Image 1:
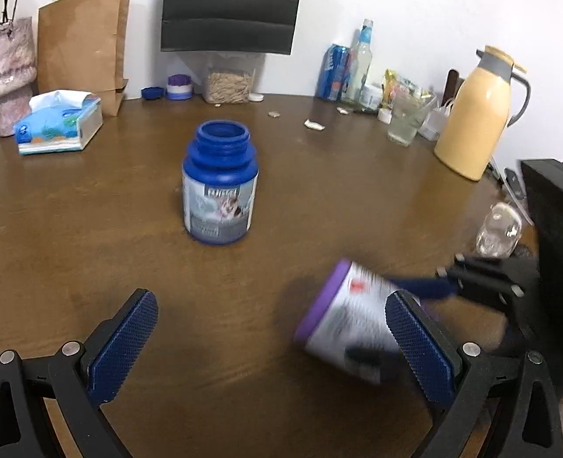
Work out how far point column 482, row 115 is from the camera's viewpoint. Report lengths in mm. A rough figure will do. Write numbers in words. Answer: Four hundred fifteen millimetres.
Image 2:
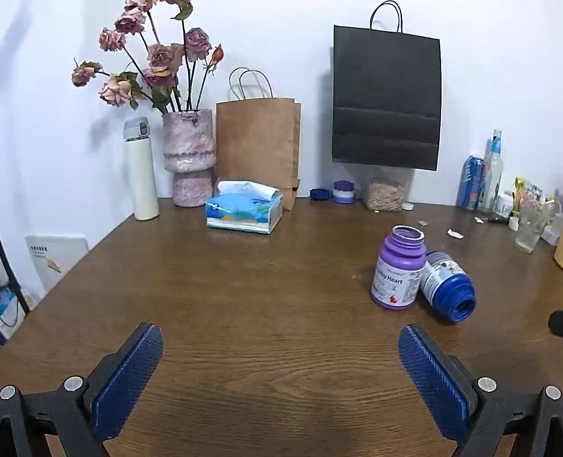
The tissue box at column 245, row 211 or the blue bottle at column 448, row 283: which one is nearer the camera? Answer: The blue bottle.
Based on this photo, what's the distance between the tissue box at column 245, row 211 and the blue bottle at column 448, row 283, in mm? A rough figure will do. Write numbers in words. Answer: Three hundred sixty-seven millimetres.
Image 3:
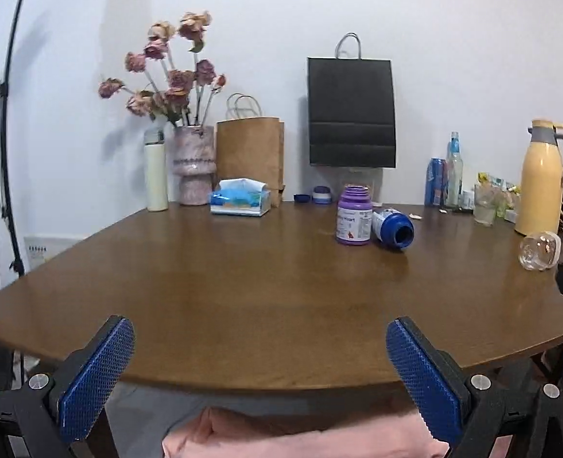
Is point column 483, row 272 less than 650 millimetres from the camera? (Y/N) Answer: Y.
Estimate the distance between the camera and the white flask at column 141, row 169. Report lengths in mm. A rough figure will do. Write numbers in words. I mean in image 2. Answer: Five hundred fifty-four millimetres.
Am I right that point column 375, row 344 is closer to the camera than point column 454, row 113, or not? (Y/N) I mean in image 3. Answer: Y.
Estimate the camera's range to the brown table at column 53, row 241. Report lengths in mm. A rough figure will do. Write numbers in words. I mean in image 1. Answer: One hundred ninety-five millimetres.
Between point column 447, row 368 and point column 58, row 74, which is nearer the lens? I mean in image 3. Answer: Point column 447, row 368.
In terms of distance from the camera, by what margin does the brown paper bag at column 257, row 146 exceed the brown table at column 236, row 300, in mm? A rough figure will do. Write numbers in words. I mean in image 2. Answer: Two hundred eighty-five millimetres.
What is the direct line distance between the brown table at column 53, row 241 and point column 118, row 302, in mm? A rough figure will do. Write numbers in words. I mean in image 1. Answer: One hundred seven millimetres.
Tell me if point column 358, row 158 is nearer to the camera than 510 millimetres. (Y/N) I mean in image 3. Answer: N.
